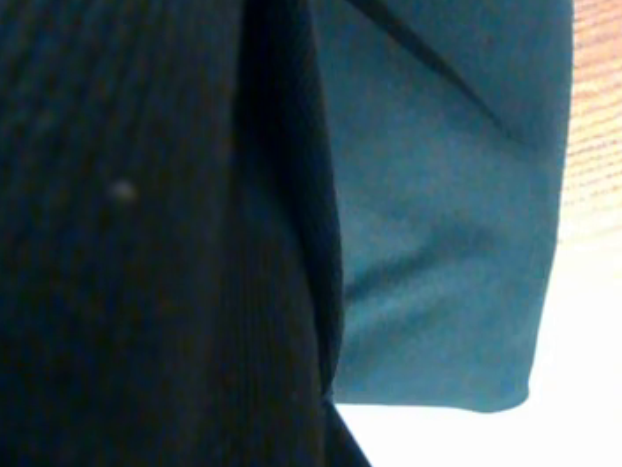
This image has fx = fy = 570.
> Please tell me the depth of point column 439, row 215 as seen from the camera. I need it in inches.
7.8
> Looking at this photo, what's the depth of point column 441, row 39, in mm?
182
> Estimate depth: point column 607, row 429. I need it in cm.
24.6
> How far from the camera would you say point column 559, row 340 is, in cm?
23.0
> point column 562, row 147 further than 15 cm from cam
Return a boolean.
true
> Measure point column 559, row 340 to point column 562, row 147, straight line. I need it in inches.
3.1
